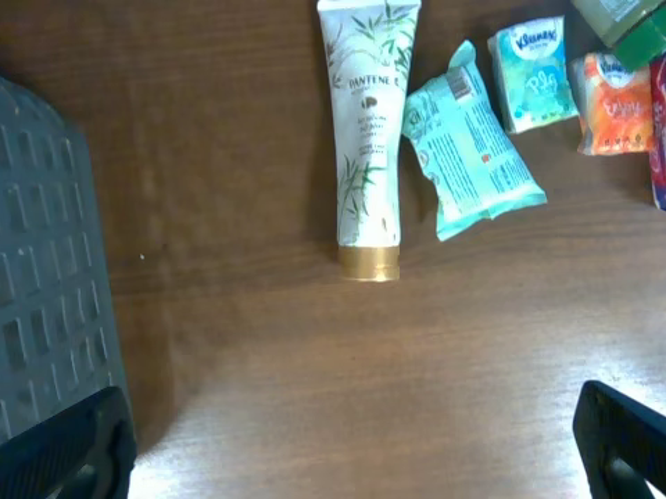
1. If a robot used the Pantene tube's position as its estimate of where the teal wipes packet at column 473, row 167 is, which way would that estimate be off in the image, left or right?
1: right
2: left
2: left
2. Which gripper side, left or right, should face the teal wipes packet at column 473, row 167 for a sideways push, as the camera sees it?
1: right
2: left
1: right
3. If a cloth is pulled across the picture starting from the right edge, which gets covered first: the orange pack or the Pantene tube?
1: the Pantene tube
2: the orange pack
2: the orange pack
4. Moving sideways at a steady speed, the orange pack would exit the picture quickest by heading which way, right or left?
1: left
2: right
2: right
